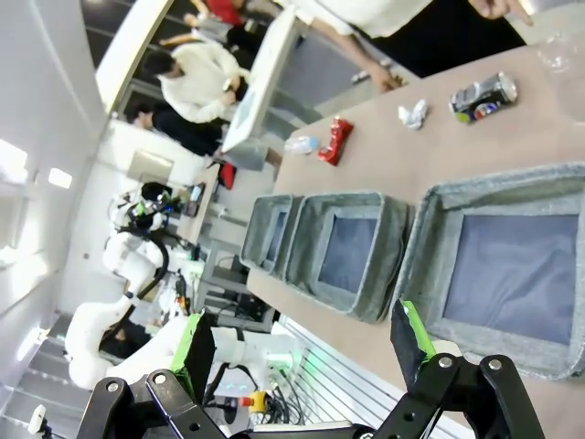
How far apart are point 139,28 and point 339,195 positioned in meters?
5.854

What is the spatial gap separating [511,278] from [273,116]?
8.495ft

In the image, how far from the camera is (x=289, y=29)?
197.3 cm

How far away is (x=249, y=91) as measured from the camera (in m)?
2.182

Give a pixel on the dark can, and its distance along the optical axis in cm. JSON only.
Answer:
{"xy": [483, 94], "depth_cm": 42.7}

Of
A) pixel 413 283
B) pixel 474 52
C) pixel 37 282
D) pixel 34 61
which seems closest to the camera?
pixel 413 283

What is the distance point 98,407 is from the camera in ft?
0.245

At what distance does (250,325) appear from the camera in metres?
2.734

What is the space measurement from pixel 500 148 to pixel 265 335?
87.6cm

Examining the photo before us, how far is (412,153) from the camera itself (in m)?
0.616

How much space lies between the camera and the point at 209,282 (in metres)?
2.439

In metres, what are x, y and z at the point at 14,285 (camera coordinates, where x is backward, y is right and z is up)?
(-2.770, -3.096, -0.664)

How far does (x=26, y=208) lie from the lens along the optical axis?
2880mm

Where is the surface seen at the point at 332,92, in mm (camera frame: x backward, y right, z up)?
(-3171, 415, 1342)

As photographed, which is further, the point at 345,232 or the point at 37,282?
the point at 37,282

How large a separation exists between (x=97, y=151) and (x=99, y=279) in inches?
94.33

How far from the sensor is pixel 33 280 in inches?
134.67

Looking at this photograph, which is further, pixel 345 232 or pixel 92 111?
pixel 92 111
